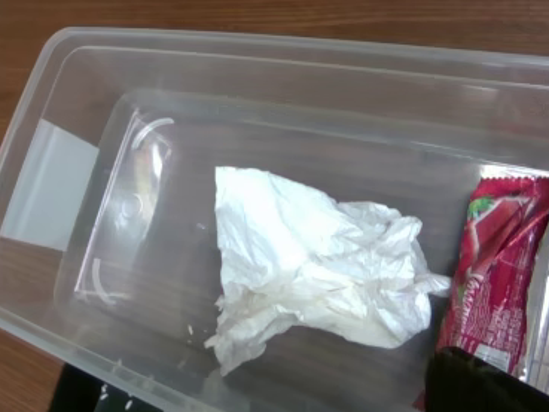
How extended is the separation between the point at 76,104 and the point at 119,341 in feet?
0.554

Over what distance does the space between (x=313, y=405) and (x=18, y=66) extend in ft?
1.324

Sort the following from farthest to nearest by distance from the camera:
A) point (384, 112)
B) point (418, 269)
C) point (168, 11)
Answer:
point (168, 11) → point (384, 112) → point (418, 269)

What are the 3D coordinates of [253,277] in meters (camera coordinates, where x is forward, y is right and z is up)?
(0.285, -0.013, -0.042)

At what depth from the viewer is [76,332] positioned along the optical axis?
0.310 meters

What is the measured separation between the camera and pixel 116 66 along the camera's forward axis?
315mm

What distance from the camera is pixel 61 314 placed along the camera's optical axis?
0.332 meters

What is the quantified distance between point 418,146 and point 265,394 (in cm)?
18.1

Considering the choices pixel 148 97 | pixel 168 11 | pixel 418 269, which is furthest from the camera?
pixel 168 11

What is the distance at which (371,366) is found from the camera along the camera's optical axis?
11.63 inches

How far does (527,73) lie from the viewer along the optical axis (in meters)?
0.214

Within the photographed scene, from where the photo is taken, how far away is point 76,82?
1.026ft

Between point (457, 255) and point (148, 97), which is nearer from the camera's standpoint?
point (457, 255)

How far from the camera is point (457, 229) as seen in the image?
0.968ft

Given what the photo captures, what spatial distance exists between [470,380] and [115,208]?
31.3 cm

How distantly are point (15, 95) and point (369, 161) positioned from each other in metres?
0.339

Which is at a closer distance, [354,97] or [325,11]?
[354,97]

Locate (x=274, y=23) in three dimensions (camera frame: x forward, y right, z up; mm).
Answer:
(372, -1, 140)

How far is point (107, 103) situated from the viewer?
1.143ft

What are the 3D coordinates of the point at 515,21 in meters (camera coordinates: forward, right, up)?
(0.323, 0.148, 0.115)

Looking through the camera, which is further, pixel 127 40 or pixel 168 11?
pixel 168 11

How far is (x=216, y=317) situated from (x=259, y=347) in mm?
52

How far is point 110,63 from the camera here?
311 mm
